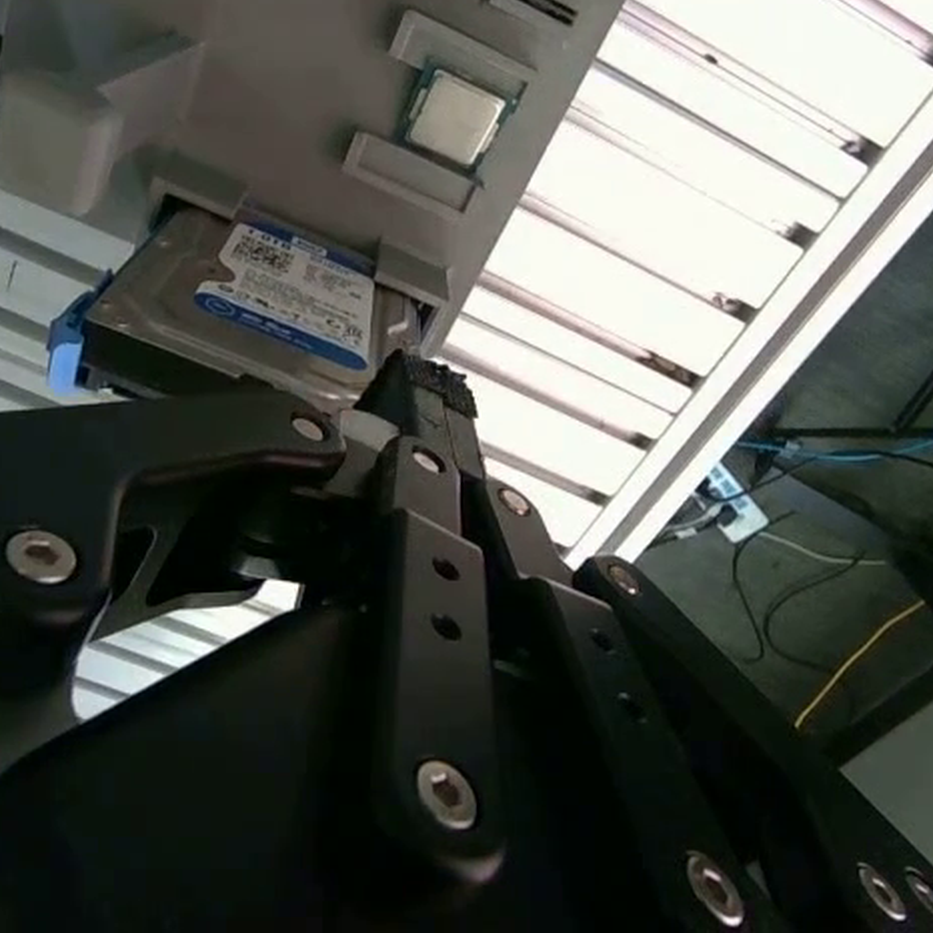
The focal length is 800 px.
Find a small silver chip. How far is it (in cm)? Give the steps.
Pixel: (457, 117)
Endpoints: (415, 101), (493, 137)
Size in pixels = sqrt((493 - 415)^2 + (137 - 101)^2) = 86 px
True size ≈ 3.4 cm
Distance = focal length * true size / size in pixels = 800 * 3.4 / 86 = 31.6 cm
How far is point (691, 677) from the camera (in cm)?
10.1
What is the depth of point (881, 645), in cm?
157.3
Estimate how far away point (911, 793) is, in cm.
157.8
